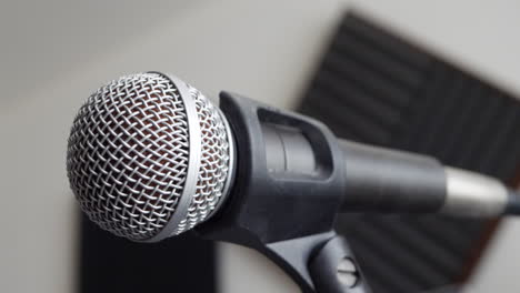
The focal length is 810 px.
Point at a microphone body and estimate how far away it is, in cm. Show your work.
Location: (243, 169)
Opposite edges: (70, 145), (517, 199)
Span in pixels = sqrt((517 - 70)^2 + (199 - 145)^2) = 450 px
Actual span: about 14.7 cm
Distance from the camera = focal length * actual span / span in pixels = 810 * 14.7 / 450 = 26.5 cm
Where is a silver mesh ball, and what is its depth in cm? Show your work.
Location: (147, 155)
Opposite edges: (111, 82), (180, 231)
Span in pixels = sqrt((180 - 111)^2 + (231 - 82)^2) = 164 px
Actual span: about 5.0 cm
Distance from the camera = focal length * actual span / span in pixels = 810 * 5.0 / 164 = 24.7 cm
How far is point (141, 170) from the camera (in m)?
0.243
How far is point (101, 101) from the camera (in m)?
0.252
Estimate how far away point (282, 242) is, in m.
0.294
